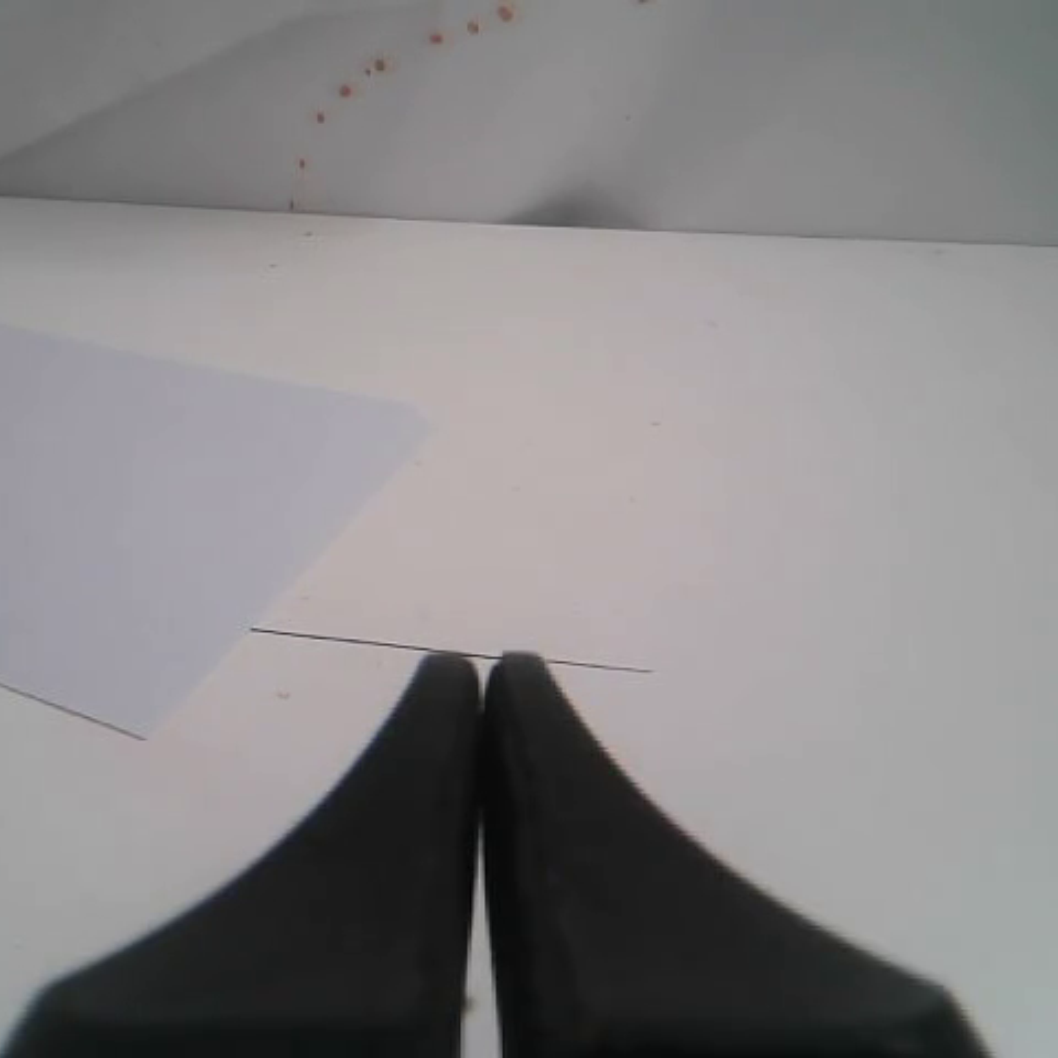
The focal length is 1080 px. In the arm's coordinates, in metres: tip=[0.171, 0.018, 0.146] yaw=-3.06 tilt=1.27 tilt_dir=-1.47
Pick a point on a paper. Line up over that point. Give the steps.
Paper: pixel (58, 516)
Going straight down, the gripper lands: below the picture
Offset right in the picture ≈ -0.171 m
Offset up in the picture ≈ 0.269 m
Picture right, in the arm's axes = (cos(yaw), sin(yaw)) = (cos(-3.06), sin(-3.06)) = (-0.997, -0.082)
Picture up, in the arm's axes = (-sin(yaw), cos(yaw)) = (0.082, -0.997)
Move = offset right × picture right + offset up × picture up = -0.171 × (-0.997, -0.082) + 0.269 × (0.082, -0.997) = (0.193, -0.254) m
Target = tip + move = (0.171, 0.018) + (0.193, -0.254) = (0.364, -0.236) m
Distance to move = √(0.193² + (-0.254)²) = 0.319 m
Lined up to begin with (within 0.02 m)? 0.319 ≥ 0.02, so no
